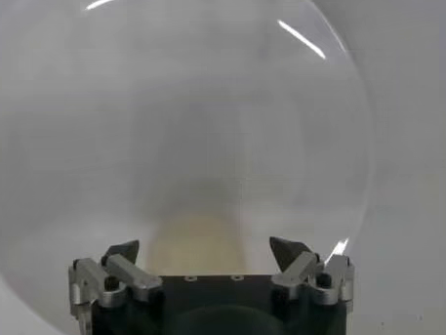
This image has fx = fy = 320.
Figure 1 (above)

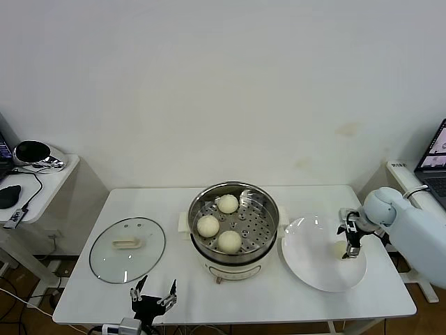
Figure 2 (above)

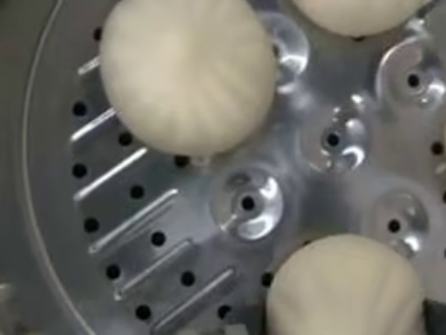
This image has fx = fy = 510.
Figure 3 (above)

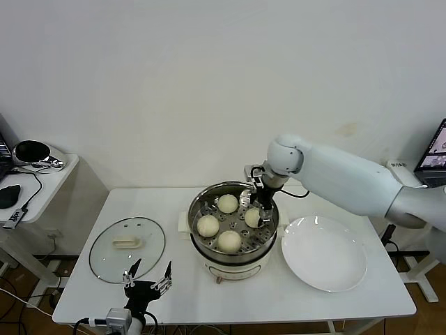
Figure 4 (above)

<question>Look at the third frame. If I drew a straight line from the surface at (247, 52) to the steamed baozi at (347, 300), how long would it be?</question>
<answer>roughly 0.114 metres</answer>
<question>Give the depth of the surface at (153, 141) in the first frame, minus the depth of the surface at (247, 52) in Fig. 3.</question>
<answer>0.038 metres</answer>
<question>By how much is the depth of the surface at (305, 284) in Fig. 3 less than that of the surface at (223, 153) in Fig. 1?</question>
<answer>0.042 metres</answer>
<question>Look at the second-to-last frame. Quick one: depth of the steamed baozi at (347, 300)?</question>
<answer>roughly 0.218 metres</answer>
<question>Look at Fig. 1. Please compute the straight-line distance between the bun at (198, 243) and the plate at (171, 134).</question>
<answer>roughly 0.093 metres</answer>
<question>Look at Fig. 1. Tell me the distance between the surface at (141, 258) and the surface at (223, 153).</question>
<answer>roughly 0.109 metres</answer>
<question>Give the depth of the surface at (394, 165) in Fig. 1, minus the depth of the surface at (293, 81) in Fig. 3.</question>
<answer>0.068 metres</answer>
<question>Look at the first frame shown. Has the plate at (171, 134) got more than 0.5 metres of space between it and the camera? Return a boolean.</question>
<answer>false</answer>
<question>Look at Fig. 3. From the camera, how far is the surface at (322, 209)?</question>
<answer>roughly 0.238 metres</answer>
